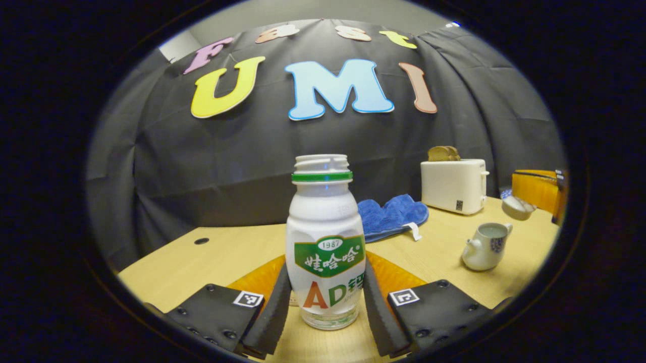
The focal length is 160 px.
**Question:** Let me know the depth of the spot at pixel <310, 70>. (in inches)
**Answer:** 18.0 inches

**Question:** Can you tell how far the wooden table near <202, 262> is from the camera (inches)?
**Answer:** 10.5 inches

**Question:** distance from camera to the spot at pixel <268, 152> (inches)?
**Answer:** 19.5 inches

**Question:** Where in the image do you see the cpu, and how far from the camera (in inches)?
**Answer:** not in view

